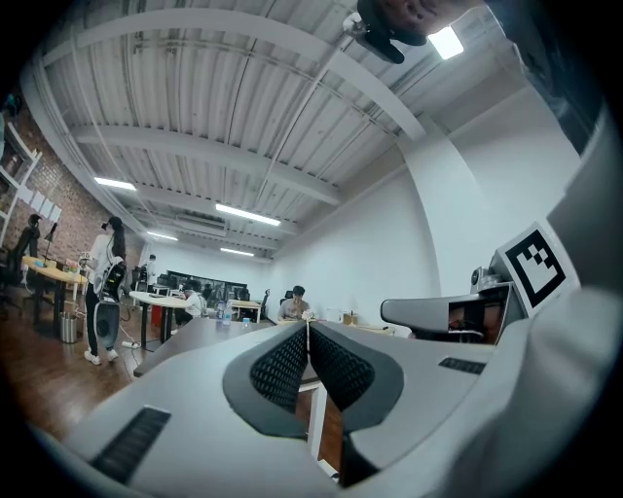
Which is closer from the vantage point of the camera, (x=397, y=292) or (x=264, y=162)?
(x=397, y=292)

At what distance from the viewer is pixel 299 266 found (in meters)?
3.832

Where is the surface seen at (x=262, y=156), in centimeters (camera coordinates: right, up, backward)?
(-71.2, 140.8, -199.8)

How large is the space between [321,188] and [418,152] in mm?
1547

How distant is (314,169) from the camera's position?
2302 millimetres

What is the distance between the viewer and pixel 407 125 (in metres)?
1.100

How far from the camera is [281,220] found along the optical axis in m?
3.952

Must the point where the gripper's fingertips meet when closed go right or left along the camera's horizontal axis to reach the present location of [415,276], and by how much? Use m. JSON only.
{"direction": "right", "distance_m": 1.164}

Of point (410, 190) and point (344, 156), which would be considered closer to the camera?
point (410, 190)

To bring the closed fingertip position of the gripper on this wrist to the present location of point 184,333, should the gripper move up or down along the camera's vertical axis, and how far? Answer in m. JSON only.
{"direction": "down", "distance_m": 0.531}

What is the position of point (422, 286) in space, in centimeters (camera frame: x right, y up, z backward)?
(120.4, -41.8, -128.5)

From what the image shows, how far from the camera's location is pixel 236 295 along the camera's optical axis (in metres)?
5.011

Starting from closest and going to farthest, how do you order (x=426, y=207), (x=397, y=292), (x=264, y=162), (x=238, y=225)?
(x=426, y=207) < (x=397, y=292) < (x=264, y=162) < (x=238, y=225)

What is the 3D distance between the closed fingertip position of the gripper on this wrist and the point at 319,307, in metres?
2.925

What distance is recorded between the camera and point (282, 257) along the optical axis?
5022 mm

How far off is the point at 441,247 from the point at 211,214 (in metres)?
4.123

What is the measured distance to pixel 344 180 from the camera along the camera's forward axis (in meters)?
2.489

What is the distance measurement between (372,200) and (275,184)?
5.867ft

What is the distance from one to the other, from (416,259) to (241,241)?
493.1cm

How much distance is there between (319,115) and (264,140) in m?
0.839

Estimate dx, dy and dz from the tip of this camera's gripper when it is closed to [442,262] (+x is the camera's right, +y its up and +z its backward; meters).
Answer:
(1.101, -0.073, -0.851)

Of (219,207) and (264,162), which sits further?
(219,207)

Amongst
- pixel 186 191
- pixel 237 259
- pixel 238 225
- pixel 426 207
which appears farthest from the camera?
pixel 237 259

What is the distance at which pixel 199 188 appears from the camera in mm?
2667

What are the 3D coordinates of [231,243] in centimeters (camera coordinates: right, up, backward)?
(-288.8, 12.2, -510.8)

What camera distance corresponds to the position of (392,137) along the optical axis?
59.73 inches

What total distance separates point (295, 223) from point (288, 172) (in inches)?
80.12
